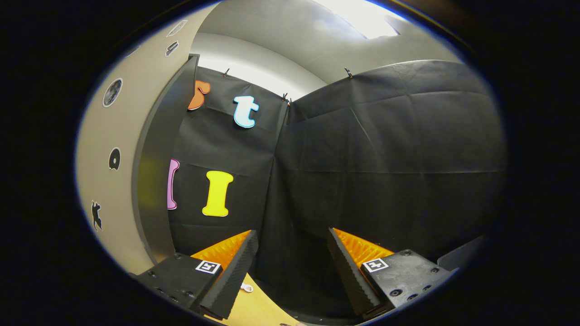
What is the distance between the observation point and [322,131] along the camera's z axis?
772 mm

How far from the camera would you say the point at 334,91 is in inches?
29.77

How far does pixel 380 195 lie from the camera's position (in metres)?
0.472

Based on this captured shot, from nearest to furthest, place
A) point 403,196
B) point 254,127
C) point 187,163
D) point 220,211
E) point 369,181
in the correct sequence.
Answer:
point 403,196, point 369,181, point 187,163, point 220,211, point 254,127

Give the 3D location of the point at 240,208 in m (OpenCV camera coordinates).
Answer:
(-0.324, 0.304, 0.864)

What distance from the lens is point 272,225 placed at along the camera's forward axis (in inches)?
34.31

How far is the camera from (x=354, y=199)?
55.3 cm

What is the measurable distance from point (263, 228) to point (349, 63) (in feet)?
7.471

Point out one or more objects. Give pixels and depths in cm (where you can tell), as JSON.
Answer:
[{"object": "black cloth wall", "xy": [385, 158], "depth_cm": 48.8}, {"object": "cabinet door", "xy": [154, 181]}]

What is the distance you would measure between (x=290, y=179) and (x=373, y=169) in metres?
0.493

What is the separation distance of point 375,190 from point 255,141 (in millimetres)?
787

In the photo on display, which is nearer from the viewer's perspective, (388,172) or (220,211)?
(388,172)

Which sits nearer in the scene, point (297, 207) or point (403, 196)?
point (403, 196)

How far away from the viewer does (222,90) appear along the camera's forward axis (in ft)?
2.501

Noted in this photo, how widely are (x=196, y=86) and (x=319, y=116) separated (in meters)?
0.806

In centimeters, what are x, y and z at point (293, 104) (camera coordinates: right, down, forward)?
(1.9, -55.8, 106.2)

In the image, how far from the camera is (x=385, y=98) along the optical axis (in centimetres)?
50.7

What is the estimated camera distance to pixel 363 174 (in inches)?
21.62
